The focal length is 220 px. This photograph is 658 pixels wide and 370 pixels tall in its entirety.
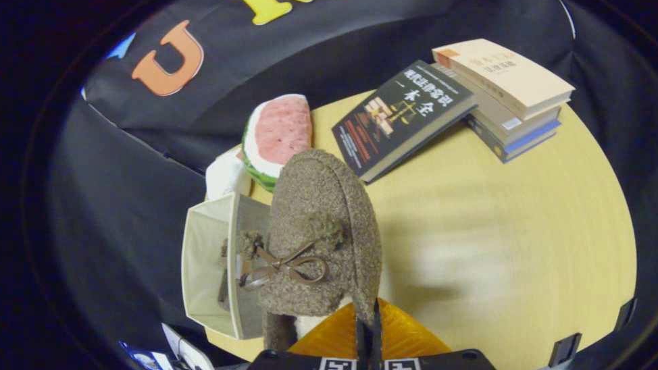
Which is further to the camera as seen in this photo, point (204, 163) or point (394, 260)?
point (204, 163)

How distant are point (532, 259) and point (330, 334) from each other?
0.316 metres

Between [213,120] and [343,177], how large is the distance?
2.666 feet

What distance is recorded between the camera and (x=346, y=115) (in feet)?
1.489

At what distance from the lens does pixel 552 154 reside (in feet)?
0.787

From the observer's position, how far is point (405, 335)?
7.7 cm

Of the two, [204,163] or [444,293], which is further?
[204,163]

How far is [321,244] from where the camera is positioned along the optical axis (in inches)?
4.81

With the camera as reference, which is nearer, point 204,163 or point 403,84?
point 403,84

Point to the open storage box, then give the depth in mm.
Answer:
(207,263), 409 mm

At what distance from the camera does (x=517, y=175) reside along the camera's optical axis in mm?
267

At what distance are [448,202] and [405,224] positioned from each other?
8.4cm

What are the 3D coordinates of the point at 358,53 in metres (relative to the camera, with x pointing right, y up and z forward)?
(0.056, 0.442, 0.514)

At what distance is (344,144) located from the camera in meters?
0.428

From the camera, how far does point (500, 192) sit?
273mm

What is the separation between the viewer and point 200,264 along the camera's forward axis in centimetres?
39.0

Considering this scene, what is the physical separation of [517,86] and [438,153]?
21.3cm

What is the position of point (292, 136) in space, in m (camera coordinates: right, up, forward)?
(-0.080, 0.120, 0.453)
